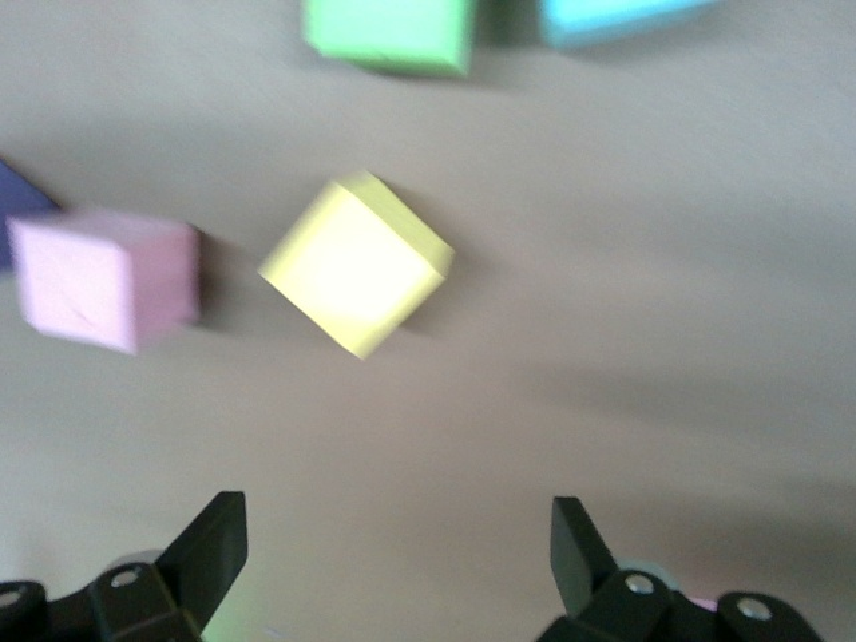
To get the tool pointing straight at the pink block seen at 109,280, which way do I go and by how much? No need to be exact. Write numbers in words.
left one hundred sixty millimetres, then up seventy-seven millimetres
The gripper should point straight at the blue block seen at 571,23. How far must it move in each in-plane direction? No need to be exact. Write numbers in words.
right sixty-six millimetres, then up one hundred eighty millimetres
Looking at this wrist-camera photo, should the end effector go up or down to be pointed right at the green block seen at 403,36?
up
What is the forward (approach-axis) distance from the jaw tips to the blue block seen at 571,23? No need to be exact. Write numbers in words.
fifty-eight millimetres
For this image, determine the depth of the green block seen at 403,36. No need to be exact. Write numbers in words.
two hundred eleven millimetres
